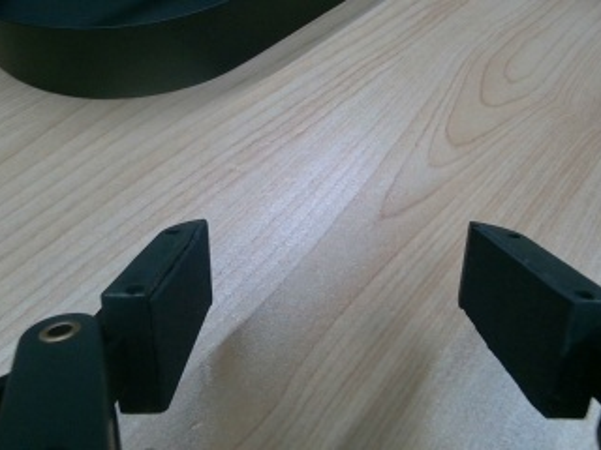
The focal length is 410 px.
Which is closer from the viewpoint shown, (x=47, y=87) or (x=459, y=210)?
(x=459, y=210)

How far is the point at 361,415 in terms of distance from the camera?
0.345 ft

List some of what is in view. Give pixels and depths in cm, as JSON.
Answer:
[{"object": "tray wall", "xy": [134, 64], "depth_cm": 15.6}]

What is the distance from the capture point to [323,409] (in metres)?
0.106

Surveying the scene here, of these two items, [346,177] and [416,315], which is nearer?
[416,315]

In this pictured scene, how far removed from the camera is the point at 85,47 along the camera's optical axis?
0.148 m

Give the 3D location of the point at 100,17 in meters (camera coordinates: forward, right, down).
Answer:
(0.193, -0.096, -0.099)

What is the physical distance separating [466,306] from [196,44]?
0.449ft

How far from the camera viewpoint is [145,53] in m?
0.154

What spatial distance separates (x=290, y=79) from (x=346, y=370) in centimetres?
12.3

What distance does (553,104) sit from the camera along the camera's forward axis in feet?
0.563

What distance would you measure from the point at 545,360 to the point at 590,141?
0.129m

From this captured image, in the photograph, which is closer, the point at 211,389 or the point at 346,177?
the point at 211,389

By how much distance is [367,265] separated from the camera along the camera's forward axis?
0.422ft

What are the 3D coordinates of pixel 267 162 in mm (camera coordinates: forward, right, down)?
(151, -12, -23)

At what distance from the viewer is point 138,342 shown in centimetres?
6.6

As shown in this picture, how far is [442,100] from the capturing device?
0.563ft
